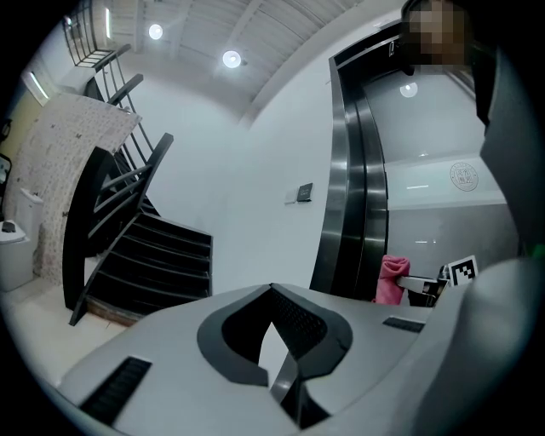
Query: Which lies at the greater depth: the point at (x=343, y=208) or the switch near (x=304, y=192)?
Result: The switch near (x=304, y=192).
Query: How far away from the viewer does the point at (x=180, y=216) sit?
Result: About 2.515 meters.
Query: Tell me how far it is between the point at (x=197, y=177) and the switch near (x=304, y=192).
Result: About 2.939 meters.
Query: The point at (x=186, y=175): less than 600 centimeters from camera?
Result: Yes.
